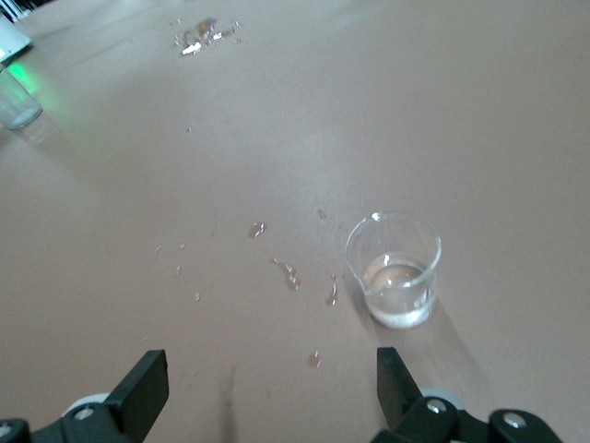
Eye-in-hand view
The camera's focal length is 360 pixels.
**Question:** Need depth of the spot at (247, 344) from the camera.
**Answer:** Around 24.8 cm

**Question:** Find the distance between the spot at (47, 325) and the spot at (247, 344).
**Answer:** Around 20.2 cm

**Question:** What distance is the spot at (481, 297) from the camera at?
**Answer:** Around 22.0 cm

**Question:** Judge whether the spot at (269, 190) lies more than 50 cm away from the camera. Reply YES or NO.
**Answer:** NO

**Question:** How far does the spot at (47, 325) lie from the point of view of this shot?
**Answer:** Around 31.7 cm

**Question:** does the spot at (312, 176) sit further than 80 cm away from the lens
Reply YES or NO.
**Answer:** NO

